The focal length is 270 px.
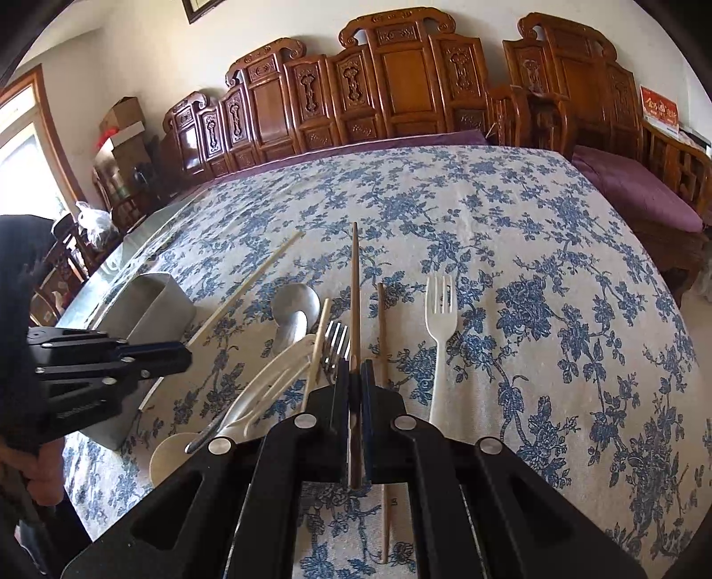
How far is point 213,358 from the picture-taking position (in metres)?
0.23

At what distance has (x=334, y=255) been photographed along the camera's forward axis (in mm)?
289

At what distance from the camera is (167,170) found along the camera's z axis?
154.0 centimetres

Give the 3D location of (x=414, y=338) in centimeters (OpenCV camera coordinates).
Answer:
(4.3, 2.7, 19.4)

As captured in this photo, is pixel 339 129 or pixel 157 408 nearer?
pixel 157 408

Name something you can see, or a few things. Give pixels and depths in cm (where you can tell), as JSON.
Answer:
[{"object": "blue floral cloth", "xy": [534, 267], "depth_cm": 21.0}, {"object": "dark brown chopstick", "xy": [355, 285]}, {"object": "white plastic fork", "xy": [439, 321], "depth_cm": 19.6}]

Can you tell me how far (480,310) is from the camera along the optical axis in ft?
0.64

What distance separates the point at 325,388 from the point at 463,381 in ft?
0.34

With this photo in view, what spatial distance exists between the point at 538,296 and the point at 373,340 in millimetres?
141

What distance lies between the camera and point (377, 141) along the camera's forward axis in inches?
39.71

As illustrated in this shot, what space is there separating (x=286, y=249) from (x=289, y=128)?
118.2cm

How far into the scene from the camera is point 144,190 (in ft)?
4.51

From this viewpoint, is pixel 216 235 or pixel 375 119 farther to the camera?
pixel 375 119

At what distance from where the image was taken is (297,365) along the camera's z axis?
183 mm

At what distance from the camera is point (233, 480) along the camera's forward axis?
5.8 cm

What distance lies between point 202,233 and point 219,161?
129.2 cm

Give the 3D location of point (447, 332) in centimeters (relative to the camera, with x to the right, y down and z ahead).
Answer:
(6.7, 2.3, 18.8)

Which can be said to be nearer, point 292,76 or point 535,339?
point 535,339
